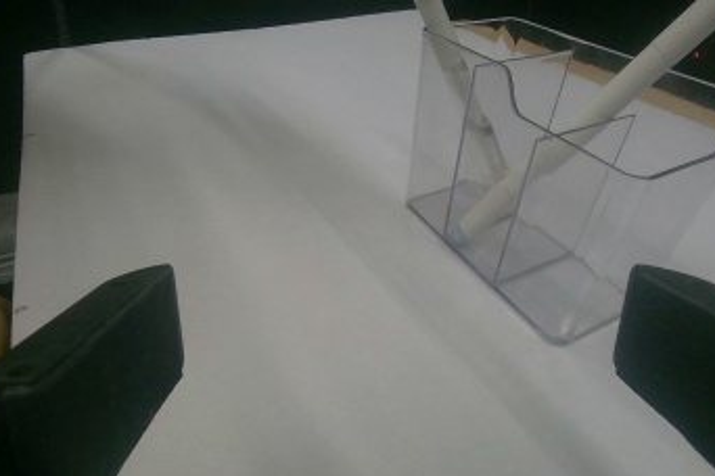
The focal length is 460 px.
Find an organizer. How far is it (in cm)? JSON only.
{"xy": [598, 213], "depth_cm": 15.8}
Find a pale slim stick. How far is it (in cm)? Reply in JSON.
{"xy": [686, 30], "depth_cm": 16.3}
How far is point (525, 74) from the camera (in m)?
0.211
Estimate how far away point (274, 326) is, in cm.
20.3
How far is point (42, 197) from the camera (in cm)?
27.9
